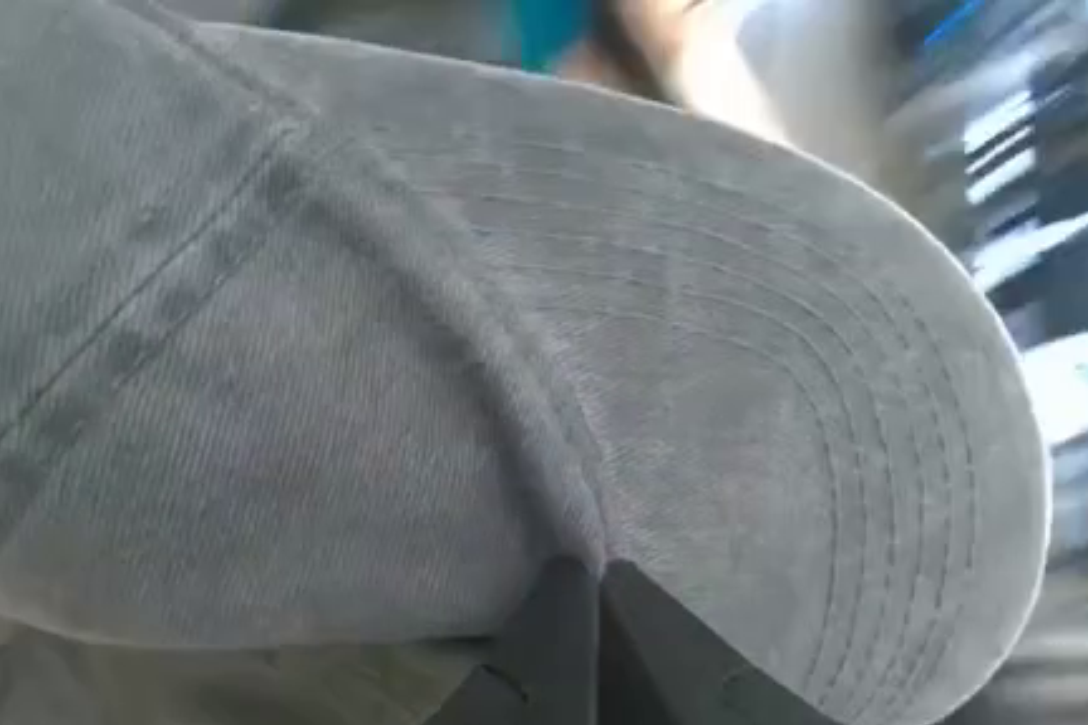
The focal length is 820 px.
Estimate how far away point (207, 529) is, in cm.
11.2
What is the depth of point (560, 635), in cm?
8.0
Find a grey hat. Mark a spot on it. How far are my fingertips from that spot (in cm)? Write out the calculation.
Where the fingertips would meet: pixel (597, 597), depth ≈ 10.9 cm
Grey hat: pixel (265, 328), depth ≈ 10.9 cm
Forward = object depth − fingertip depth = 10.9 − 10.9 = 0.0 cm
Right of the fingertips ≈ -4.4 cm
Down from the fingertips ≈ -3.6 cm
Straight-line distance = √(forward² + right² + down²) = √(0.0² + (-4.4)² + (-3.6)²) = 5.7 cm
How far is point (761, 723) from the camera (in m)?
0.065
